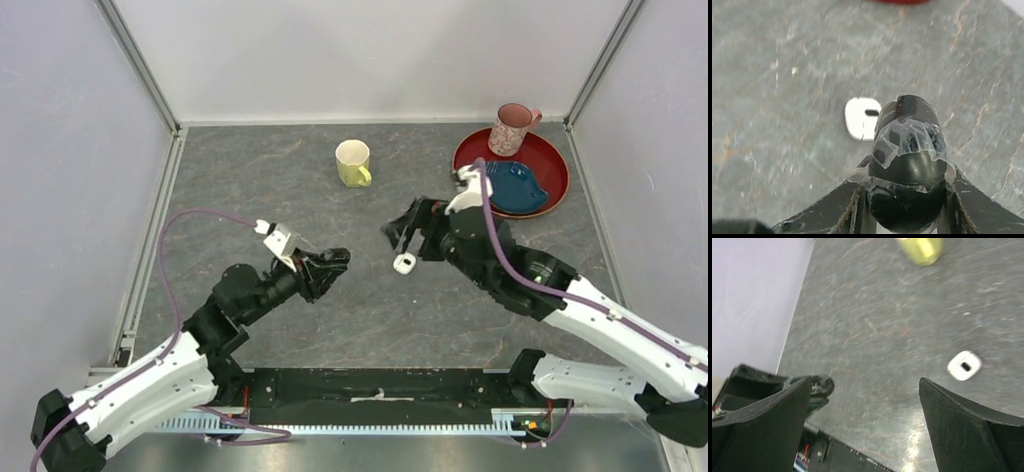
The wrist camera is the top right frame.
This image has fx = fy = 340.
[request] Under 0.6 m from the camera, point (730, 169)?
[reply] yep
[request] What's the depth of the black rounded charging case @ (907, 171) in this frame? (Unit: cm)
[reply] Approximately 10.7 cm.
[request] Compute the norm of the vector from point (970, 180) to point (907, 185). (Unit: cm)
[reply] Just about 32.5 cm.
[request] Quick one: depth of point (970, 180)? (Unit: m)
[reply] Point (970, 180) sits about 0.402 m away.
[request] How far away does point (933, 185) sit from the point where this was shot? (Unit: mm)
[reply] Somewhere near 107 mm.
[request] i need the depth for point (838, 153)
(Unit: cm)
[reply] It's roughly 37.8 cm from the lens.
